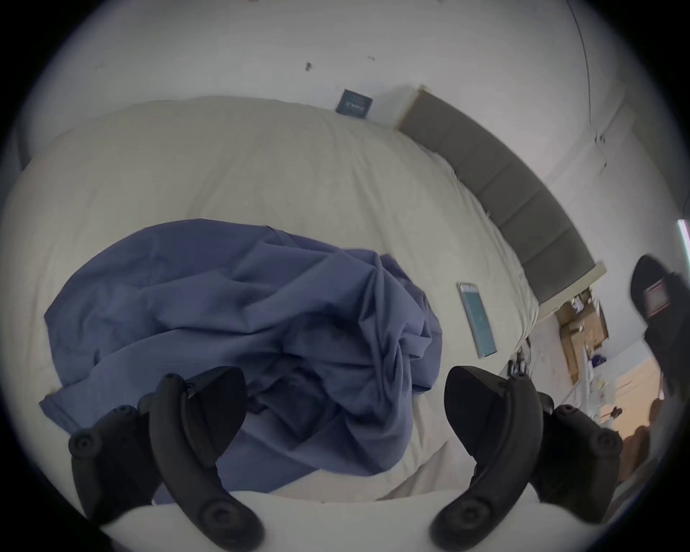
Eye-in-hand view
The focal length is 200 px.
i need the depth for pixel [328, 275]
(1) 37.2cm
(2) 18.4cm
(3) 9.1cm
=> (2) 18.4cm
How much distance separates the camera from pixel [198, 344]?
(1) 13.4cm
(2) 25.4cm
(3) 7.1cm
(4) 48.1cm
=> (1) 13.4cm
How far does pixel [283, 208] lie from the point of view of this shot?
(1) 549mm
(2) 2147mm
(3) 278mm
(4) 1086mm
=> (3) 278mm
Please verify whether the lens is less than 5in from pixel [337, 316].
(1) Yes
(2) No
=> (2) No
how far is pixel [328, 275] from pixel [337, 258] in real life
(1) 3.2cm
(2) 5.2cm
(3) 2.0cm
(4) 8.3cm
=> (3) 2.0cm
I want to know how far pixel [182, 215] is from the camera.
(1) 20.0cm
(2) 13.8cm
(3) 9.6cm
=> (1) 20.0cm
